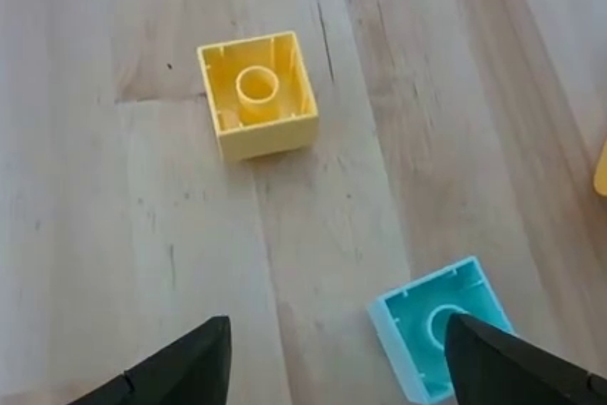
Question: Sweeping upward from the bottom border of the picture, would the small yellow block at (x=254, y=69) be reached before the small teal block at (x=412, y=311)?
Answer: No

Question: Where, right or left, would the small teal block at (x=412, y=311) be in a left-right mirrored copy of the picture?
Answer: Left

Question: If you listed the objects in the order a Hebrew reader scans a line, which comes first, the small teal block at (x=412, y=311) or the small yellow block at (x=254, y=69)?
Answer: The small teal block

